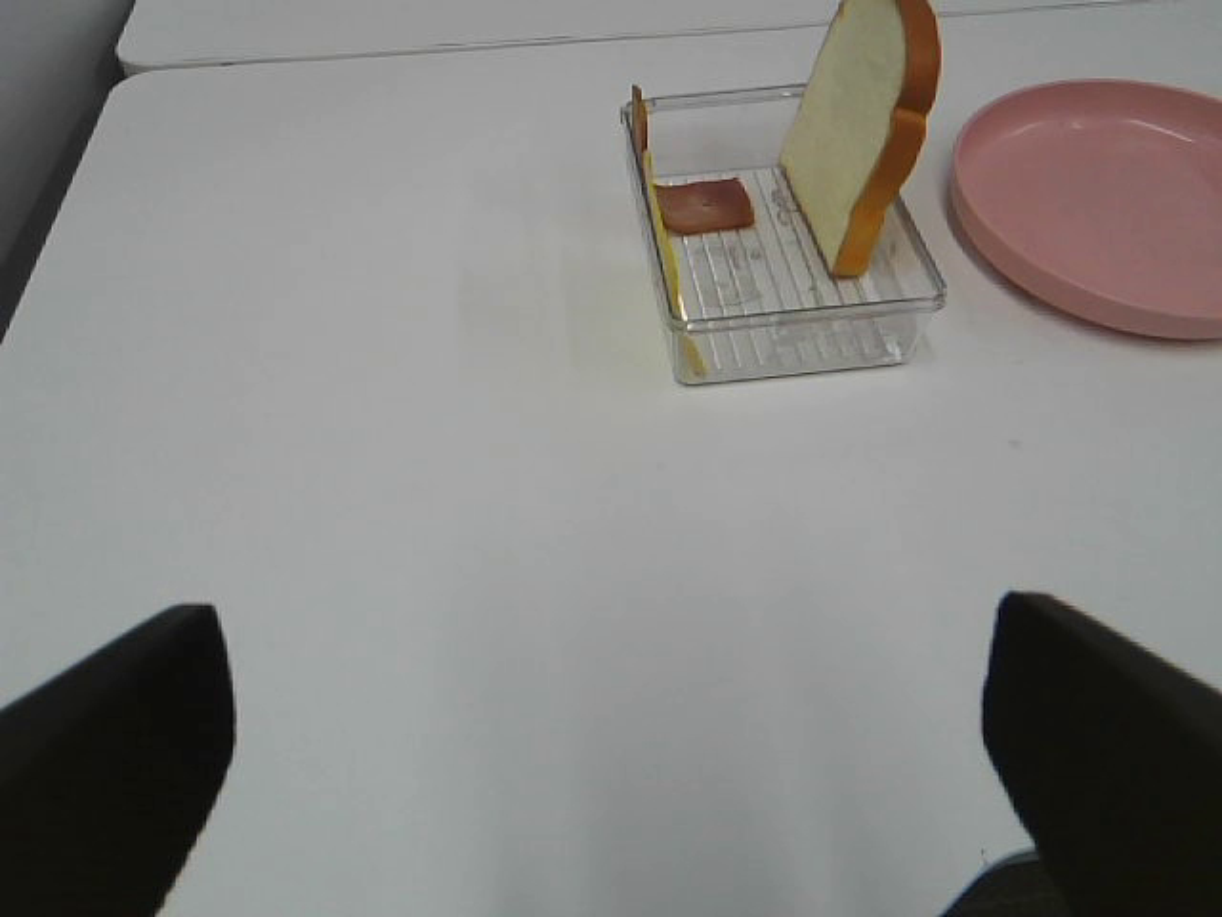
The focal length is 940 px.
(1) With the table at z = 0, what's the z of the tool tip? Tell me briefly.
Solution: The tool tip's height over the table is 23.9 cm.
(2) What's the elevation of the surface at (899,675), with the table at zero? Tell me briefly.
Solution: Measured up from the table, the surface at (899,675) is at 0.0 cm.
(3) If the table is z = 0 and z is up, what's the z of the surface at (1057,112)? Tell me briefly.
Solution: Relative to the table, the height of the surface at (1057,112) is 1.7 cm.
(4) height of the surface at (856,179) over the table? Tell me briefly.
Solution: The surface at (856,179) is 5.7 cm above the table.
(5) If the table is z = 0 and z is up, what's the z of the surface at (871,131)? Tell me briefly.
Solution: The surface at (871,131) is 8.1 cm above the table.
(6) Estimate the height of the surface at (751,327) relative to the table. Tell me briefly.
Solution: The surface at (751,327) is 3.9 cm above the table.
